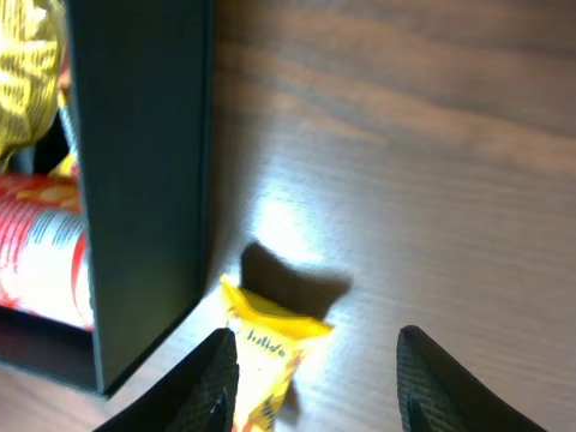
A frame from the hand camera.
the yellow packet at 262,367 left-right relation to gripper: left
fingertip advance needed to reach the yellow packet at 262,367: 7.5 centimeters
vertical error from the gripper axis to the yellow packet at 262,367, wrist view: 8.2 centimeters down
